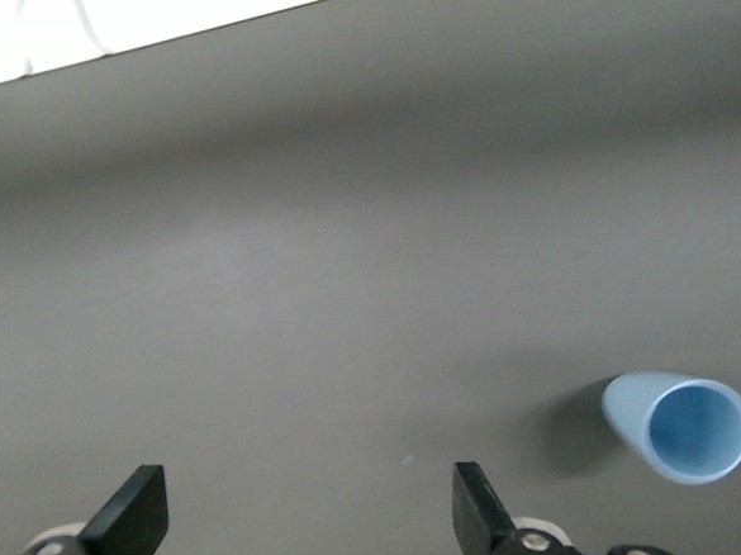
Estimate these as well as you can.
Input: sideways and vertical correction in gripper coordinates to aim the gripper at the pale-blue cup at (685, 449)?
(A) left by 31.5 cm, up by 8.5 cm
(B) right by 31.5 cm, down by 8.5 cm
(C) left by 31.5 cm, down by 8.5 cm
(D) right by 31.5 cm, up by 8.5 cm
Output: B
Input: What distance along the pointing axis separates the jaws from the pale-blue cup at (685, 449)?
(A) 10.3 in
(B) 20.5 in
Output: A
